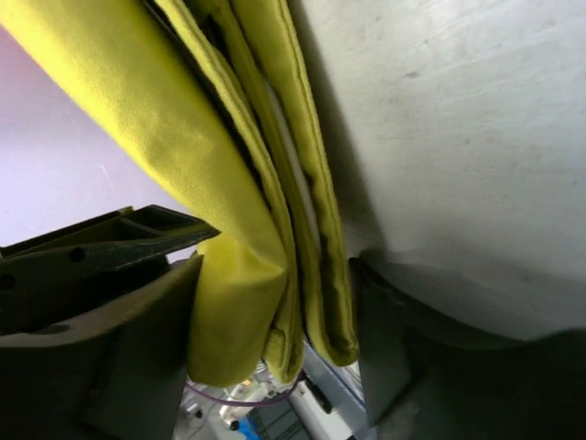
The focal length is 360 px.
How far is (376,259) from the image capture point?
0.130m

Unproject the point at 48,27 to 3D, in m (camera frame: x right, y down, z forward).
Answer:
(-0.052, -0.042, 0.075)

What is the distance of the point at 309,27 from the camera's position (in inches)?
3.29

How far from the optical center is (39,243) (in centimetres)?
21.0

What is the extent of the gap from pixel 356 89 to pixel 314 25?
0.017 metres

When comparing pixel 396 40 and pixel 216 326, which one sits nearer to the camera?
pixel 396 40

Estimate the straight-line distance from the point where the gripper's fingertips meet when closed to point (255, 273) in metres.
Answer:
0.044

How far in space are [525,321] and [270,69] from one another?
84mm

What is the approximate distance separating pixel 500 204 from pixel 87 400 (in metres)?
0.083

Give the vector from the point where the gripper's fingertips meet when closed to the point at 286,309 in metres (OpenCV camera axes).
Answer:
(0.004, 0.011, -0.032)

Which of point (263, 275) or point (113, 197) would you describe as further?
point (113, 197)

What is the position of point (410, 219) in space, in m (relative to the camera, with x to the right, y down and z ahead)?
(0.031, -0.002, 0.096)

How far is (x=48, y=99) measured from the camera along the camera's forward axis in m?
0.750

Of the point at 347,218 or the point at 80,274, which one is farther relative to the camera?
the point at 80,274

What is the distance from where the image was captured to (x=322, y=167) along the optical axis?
0.328 feet

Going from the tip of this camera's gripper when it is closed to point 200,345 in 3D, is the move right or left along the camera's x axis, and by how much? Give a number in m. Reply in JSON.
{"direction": "left", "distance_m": 0.024}

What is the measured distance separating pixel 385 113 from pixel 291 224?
4.5 cm

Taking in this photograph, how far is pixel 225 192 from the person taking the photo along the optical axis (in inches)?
3.63

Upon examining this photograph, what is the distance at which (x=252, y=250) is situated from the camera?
103 mm

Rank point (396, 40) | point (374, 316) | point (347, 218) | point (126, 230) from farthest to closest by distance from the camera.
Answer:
point (126, 230), point (347, 218), point (374, 316), point (396, 40)

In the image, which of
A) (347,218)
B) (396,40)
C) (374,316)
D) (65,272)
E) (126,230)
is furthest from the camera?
(126,230)

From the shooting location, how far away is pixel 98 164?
2.662 feet

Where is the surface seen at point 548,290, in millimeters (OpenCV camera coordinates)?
(49, 12, 68)

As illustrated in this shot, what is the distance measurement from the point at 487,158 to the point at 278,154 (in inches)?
2.13

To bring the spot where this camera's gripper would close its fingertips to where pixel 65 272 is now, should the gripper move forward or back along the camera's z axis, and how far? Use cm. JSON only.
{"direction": "forward", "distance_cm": 3.7}

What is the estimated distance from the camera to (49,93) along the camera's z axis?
0.750 meters
